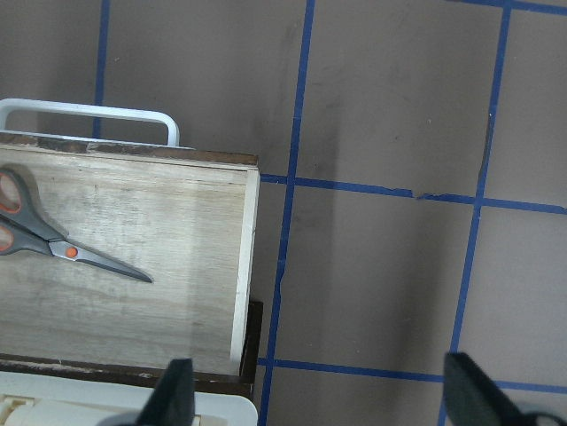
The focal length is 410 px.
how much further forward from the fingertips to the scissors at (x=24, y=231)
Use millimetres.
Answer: about 241 mm
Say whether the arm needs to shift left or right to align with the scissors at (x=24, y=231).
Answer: left
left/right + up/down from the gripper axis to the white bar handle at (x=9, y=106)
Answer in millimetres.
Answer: 264 mm left, 135 mm up
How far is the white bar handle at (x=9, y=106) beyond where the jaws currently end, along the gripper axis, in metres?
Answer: about 0.224 m
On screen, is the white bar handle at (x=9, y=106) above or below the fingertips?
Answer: above
